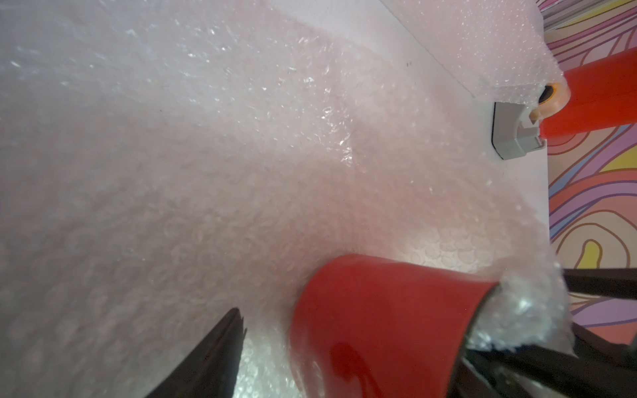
To get the tool pointing straight at the red mug at pixel <379, 310>, which way do I go and by how much in inches? A rough figure will do. Leave out the unit. Use signs: + is right and up.
+1, +0
